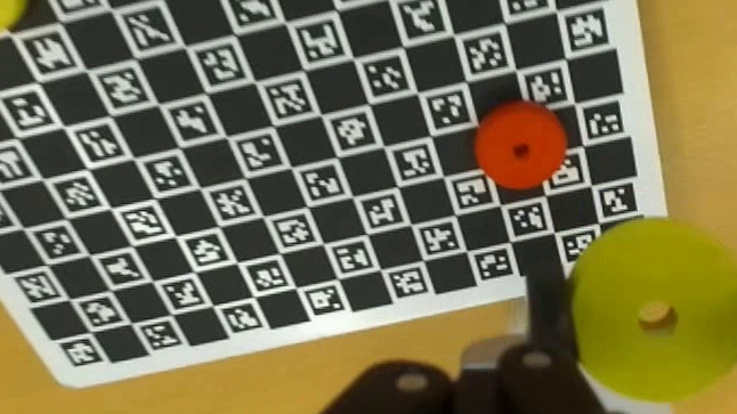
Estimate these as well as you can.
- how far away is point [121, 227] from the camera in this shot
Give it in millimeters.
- 381 millimeters
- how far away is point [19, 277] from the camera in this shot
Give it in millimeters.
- 399 millimeters
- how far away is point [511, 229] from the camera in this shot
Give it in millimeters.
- 366 millimeters
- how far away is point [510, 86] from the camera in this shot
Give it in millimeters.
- 330 millimeters
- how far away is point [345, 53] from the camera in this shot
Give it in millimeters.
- 329 millimeters
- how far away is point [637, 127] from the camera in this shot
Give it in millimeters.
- 336 millimeters
